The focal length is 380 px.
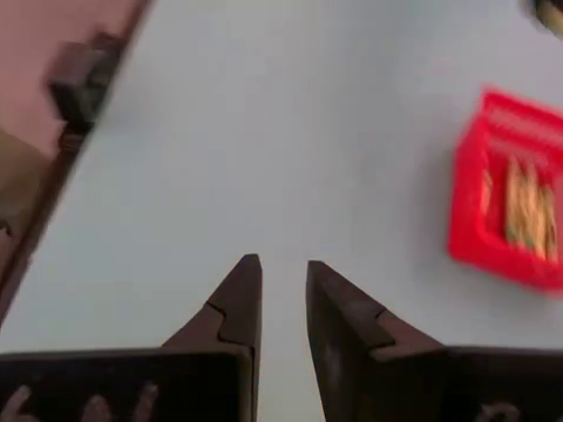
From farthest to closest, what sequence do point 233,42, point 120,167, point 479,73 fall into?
point 479,73
point 233,42
point 120,167

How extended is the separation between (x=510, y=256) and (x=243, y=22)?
1.073ft

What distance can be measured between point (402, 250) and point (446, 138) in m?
0.137

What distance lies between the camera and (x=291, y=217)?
0.981 ft

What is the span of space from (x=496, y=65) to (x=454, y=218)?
9.37 inches

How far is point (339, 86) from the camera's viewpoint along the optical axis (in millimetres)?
382

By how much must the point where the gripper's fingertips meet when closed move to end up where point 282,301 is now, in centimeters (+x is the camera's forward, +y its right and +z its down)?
(15.6, -0.1, 4.4)

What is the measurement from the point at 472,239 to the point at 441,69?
229 mm

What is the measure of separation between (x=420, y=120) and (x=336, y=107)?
0.279ft

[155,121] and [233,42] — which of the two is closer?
[155,121]

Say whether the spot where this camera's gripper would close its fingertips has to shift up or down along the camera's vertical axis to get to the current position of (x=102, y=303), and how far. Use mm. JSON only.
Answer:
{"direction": "down", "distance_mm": 40}

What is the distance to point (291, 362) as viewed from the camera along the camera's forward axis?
0.811 feet

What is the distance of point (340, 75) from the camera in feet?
1.280

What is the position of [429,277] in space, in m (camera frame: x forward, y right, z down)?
(0.300, 0.112, 0.051)

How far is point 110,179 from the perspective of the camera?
27.9cm

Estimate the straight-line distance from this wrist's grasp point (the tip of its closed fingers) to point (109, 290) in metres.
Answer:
0.178

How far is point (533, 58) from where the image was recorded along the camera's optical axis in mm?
472

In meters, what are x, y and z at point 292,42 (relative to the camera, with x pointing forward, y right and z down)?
(0.399, 0.011, -0.175)

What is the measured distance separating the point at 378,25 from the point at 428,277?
300mm

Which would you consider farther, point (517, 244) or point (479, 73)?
point (479, 73)

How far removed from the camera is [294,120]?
13.72 inches

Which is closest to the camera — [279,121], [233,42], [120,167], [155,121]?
[120,167]

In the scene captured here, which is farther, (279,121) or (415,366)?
(279,121)

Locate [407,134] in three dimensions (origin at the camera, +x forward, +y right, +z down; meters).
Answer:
(0.370, 0.117, -0.072)

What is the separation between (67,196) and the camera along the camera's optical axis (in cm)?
26.5

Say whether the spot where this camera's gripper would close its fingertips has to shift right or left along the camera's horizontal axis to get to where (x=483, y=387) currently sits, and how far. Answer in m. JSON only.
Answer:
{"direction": "right", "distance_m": 0.019}

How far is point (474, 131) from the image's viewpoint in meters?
0.322
